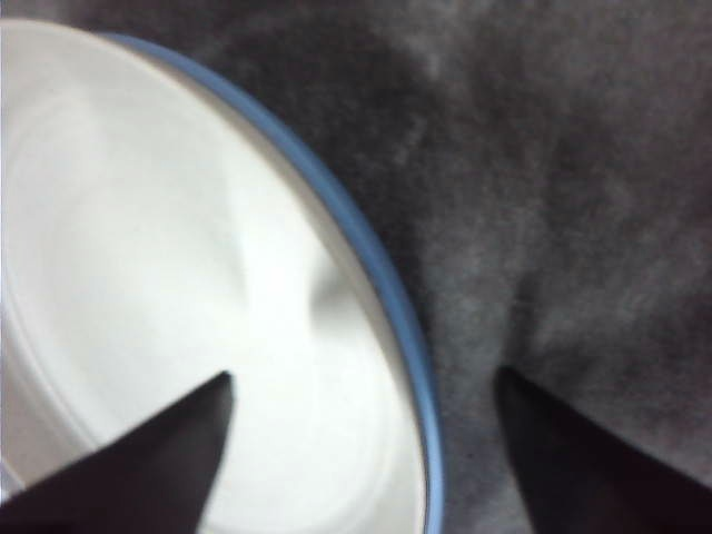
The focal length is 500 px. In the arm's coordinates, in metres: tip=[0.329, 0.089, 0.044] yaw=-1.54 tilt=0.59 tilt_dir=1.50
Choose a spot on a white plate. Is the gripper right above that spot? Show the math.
White plate: pixel (144, 256)
Where the gripper would land: (381, 375)
Offset right in the image ≈ -0.092 m
Offset up in the image ≈ 0.016 m
Image right, in the arm's axes = (cos(yaw), sin(yaw)) = (cos(-1.54), sin(-1.54)) = (0.031, -1.000)
Image up, in the arm's axes = (-sin(yaw), cos(yaw)) = (1.000, 0.031)
Move = offset right * image right + offset up * image up = -0.092 * (0.031, -1.000) + 0.016 * (1.000, 0.031) = (0.013, 0.092) m
Target = tip + move = (0.329, 0.089) + (0.013, 0.092) = (0.342, 0.181) m
Length of the move = sqrt(0.013^2 + 0.092^2) = 0.093 m
Lined up (within 0.02 m)? 0.093 >= 0.02, so no
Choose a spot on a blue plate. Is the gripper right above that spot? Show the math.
Blue plate: pixel (389, 300)
Where the gripper would land: (381, 375)
Offset right in the image ≈ 0.012 m
Offset up in the image ≈ 0.029 m
Image right, in the arm's axes = (cos(yaw), sin(yaw)) = (cos(-1.54), sin(-1.54)) = (0.031, -1.000)
Image up, in the arm's axes = (-sin(yaw), cos(yaw)) = (1.000, 0.031)
Move = offset right * image right + offset up * image up = 0.012 * (0.031, -1.000) + 0.029 * (1.000, 0.031) = (0.029, -0.011) m
Target = tip + move = (0.329, 0.089) + (0.029, -0.011) = (0.358, 0.078) m
Length of the move = sqrt(0.029^2 + (-0.011)^2) = 0.031 m
Lined up (within 0.02 m)? 0.031 >= 0.02, so no
